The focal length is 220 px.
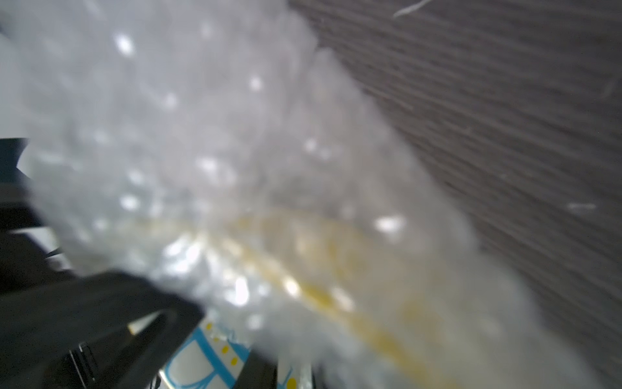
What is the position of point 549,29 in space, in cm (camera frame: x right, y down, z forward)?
(5.2, -3.3, 4.6)

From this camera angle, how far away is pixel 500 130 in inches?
2.13

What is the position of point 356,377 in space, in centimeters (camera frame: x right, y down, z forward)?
(1.5, 4.7, 6.1)

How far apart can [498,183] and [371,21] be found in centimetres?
5.5

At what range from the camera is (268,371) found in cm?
7.1

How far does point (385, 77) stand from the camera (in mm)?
66

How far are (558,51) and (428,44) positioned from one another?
0.025m

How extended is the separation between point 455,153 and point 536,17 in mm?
29

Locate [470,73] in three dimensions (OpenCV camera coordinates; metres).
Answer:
(0.042, -0.028, 0.054)

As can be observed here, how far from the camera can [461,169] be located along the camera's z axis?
6.1 cm

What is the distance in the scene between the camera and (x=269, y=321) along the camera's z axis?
0.080 meters

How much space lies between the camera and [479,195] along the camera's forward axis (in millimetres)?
61

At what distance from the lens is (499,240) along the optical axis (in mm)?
61

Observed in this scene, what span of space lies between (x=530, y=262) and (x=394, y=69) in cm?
6.2

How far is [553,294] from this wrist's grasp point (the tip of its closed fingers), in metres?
0.080

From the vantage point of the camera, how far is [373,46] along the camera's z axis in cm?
6.5

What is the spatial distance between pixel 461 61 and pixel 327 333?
84 millimetres

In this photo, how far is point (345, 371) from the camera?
0.062 m

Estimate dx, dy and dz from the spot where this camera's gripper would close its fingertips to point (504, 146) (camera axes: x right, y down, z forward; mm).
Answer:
(50, -62, -41)
